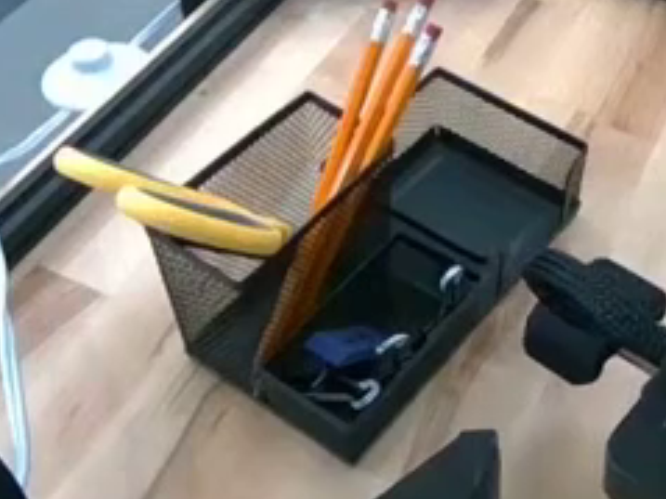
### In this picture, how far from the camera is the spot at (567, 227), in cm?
approximately 50.5 cm

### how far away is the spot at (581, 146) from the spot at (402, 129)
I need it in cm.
approximately 11.2 cm

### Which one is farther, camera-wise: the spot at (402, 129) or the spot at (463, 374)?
the spot at (402, 129)

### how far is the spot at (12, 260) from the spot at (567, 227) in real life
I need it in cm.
approximately 28.9 cm

